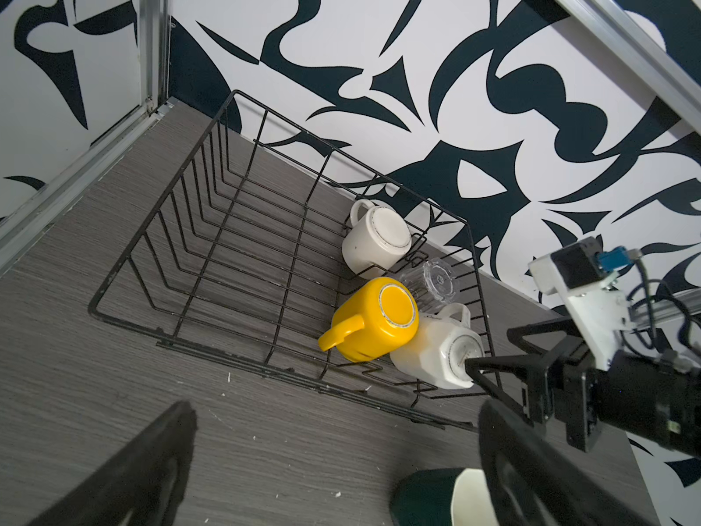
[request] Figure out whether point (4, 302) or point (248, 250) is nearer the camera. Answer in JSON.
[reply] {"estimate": "point (4, 302)"}
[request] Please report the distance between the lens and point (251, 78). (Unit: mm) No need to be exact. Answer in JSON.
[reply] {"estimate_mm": 482}
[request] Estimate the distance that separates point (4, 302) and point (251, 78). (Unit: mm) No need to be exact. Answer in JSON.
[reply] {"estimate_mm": 432}
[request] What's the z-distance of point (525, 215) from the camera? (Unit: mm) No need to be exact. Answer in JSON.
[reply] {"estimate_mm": 646}
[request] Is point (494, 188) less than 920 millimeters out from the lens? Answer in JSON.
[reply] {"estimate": true}
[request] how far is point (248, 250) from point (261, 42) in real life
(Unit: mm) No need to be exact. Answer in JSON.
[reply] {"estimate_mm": 309}
